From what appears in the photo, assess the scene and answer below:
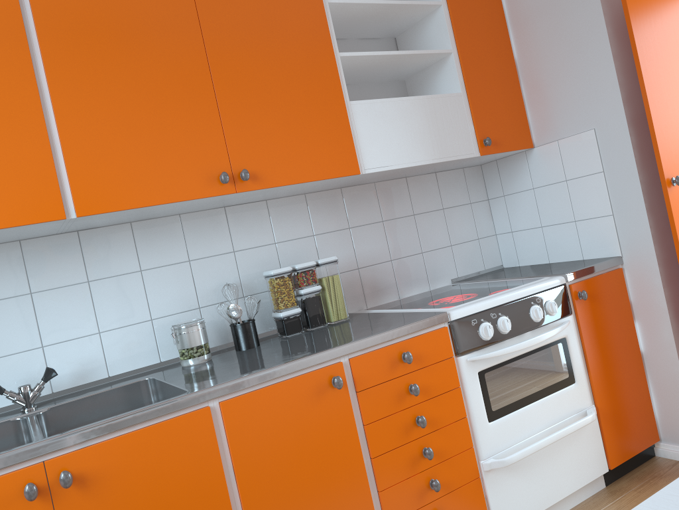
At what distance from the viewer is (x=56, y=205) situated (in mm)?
1735

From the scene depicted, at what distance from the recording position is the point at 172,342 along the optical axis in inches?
87.1

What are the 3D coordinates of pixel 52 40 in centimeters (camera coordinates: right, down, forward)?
(-82, -63, 178)

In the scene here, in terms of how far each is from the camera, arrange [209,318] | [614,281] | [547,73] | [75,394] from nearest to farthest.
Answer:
[75,394] < [209,318] < [614,281] < [547,73]

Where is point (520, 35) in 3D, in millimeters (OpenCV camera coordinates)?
(915, -981, 2711)

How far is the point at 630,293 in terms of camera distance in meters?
2.48

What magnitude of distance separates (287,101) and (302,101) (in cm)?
6

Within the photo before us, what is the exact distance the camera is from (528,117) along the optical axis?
2.76 m

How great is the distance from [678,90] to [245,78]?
67.0 inches

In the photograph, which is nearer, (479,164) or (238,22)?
(238,22)

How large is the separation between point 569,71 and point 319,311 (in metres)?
1.49

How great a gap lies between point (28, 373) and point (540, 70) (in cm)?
242

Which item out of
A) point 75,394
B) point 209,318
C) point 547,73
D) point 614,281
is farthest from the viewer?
point 547,73

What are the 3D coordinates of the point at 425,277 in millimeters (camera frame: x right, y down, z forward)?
(496, 141, 2816)

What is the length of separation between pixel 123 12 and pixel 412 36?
141cm

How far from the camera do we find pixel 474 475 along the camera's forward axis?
78.1 inches

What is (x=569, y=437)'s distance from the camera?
7.28 ft

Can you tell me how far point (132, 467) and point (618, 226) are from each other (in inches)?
82.3

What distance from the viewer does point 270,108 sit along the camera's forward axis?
6.92 feet

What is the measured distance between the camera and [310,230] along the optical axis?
2543 mm

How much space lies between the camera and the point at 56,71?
178 cm

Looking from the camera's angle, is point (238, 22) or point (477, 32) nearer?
point (238, 22)
